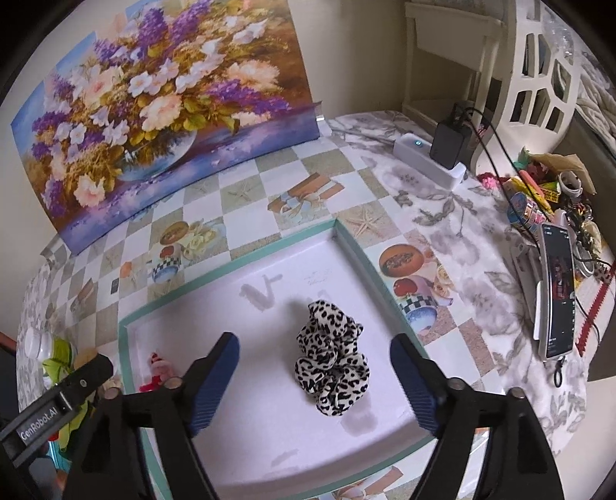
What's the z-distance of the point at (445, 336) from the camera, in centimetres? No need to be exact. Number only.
20
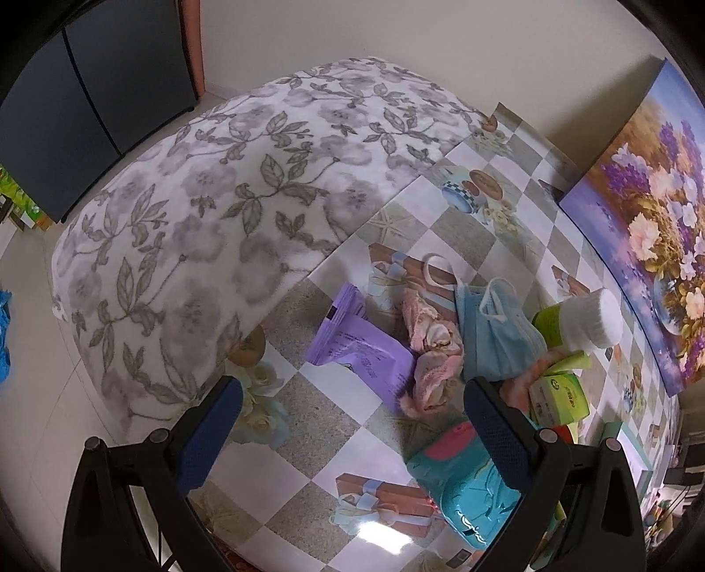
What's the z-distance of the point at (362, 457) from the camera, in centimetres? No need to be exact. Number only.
19
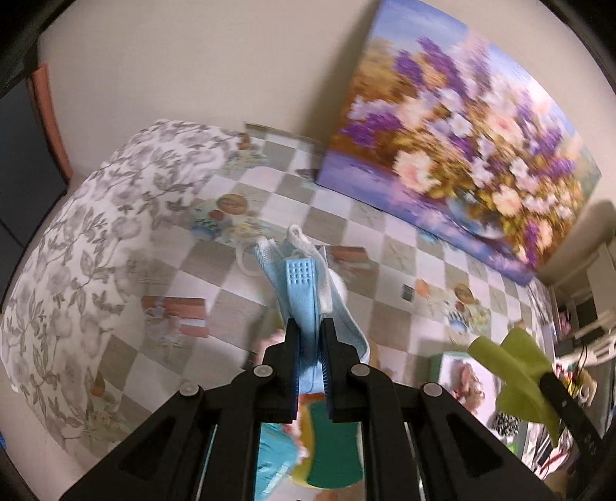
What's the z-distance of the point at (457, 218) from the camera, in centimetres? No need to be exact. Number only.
37
